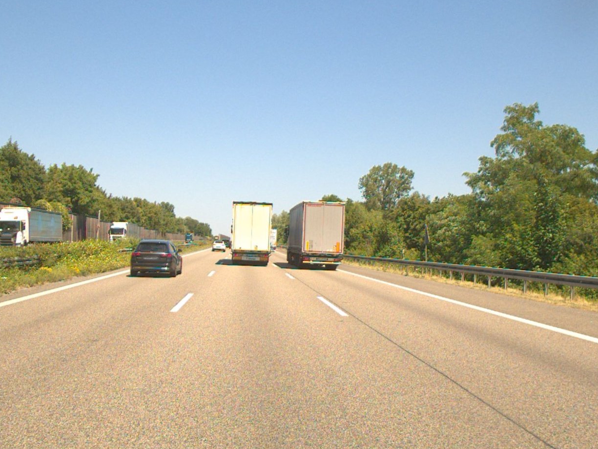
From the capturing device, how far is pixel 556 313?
1896 centimetres

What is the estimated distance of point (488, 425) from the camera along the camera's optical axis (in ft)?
22.3

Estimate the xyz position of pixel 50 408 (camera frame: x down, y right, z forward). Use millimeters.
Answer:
(1608, -2282, 7113)

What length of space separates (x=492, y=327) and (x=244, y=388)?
8289mm

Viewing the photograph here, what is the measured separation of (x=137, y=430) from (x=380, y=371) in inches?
156

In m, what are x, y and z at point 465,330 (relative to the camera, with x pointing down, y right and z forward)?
(1.85, 3.04, 14.52)

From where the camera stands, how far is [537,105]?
47.4m

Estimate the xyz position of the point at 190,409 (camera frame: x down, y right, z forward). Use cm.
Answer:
(160, -99, 710)

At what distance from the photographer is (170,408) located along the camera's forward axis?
7240 mm

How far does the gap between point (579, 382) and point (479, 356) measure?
2.02m

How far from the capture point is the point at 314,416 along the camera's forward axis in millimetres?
7010

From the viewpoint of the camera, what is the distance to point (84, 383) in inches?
328

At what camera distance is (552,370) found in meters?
9.98

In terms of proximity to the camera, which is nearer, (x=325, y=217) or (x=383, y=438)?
(x=383, y=438)

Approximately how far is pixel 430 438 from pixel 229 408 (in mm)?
1957

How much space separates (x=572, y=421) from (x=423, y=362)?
3469mm

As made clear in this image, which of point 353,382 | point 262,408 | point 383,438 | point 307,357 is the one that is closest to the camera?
point 383,438

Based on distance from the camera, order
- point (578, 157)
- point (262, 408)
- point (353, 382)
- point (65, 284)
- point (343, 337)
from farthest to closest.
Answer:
1. point (578, 157)
2. point (65, 284)
3. point (343, 337)
4. point (353, 382)
5. point (262, 408)

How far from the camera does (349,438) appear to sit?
619 centimetres

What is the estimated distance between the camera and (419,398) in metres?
7.88

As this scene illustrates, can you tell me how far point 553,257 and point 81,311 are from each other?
23.2m

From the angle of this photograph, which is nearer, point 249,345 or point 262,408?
point 262,408
